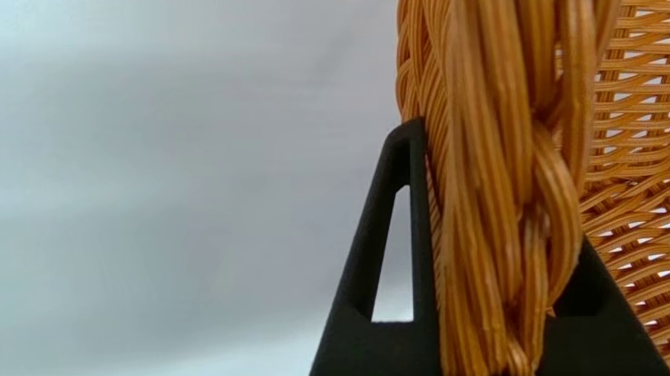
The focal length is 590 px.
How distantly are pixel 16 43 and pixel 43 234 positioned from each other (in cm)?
6.6

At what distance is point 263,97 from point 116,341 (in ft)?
0.364

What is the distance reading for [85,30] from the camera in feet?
0.677

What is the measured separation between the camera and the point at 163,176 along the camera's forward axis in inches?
9.11

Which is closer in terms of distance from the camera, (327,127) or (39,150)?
(39,150)

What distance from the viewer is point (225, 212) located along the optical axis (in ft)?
0.805

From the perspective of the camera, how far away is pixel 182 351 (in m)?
0.256

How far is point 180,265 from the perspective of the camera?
245 mm

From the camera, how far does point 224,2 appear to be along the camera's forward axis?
22.1 centimetres

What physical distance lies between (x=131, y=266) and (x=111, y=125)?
5.5cm

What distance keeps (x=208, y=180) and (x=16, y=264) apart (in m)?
0.070

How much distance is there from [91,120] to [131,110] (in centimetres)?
1.4

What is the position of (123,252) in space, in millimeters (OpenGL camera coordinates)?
(-78, -24, -234)

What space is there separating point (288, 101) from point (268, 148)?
0.021 meters

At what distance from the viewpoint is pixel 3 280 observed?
0.221m

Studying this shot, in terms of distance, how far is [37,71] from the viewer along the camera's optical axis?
20.5cm

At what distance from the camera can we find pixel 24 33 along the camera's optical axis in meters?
0.200

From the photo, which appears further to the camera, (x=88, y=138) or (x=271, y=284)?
(x=271, y=284)

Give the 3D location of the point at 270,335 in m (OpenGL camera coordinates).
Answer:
(-0.028, -0.066, -0.271)

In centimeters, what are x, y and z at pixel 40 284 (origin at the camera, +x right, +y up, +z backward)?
(-10.4, -3.4, -22.6)
